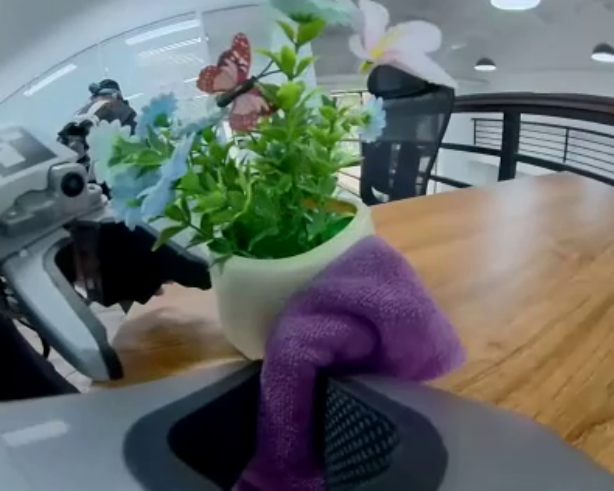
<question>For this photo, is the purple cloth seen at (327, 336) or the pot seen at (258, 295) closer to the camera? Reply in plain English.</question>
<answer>The purple cloth is the nearer one.</answer>
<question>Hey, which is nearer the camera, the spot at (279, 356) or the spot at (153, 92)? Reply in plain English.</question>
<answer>The spot at (279, 356) is closer.</answer>
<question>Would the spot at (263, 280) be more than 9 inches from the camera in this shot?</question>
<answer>nope</answer>
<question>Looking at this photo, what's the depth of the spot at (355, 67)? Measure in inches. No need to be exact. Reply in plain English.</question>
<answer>Looks like 156 inches.</answer>
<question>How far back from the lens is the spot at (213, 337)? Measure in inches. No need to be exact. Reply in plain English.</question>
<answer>7 inches or so.</answer>
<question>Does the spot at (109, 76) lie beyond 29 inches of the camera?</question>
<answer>yep</answer>
